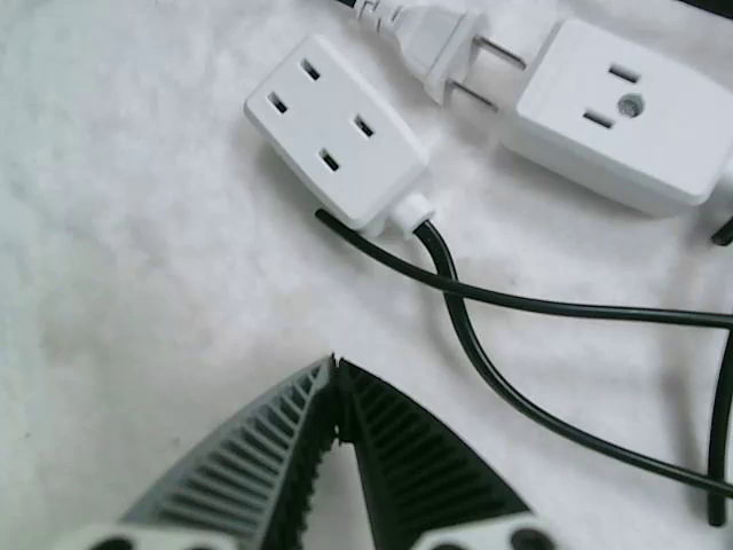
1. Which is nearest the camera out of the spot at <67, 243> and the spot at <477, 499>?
spot at <477, 499>
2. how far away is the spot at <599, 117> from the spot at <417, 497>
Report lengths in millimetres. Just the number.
89
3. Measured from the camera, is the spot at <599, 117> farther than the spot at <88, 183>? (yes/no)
No
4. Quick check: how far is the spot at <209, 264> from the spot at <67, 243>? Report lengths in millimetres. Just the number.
50
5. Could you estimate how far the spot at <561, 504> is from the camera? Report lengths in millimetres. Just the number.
125
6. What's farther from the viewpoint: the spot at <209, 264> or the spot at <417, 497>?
spot at <209, 264>
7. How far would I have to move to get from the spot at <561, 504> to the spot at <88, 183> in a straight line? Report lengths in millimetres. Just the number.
165
